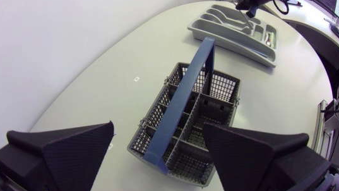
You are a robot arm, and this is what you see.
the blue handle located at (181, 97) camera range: 6.2 in.
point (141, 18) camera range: 26.4 in.
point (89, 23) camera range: 18.6 in.
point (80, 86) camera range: 19.8 in.
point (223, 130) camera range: 3.3 in.
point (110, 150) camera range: 13.8 in.
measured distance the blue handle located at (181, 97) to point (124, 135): 10.9 in.
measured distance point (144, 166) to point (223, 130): 11.7 in.
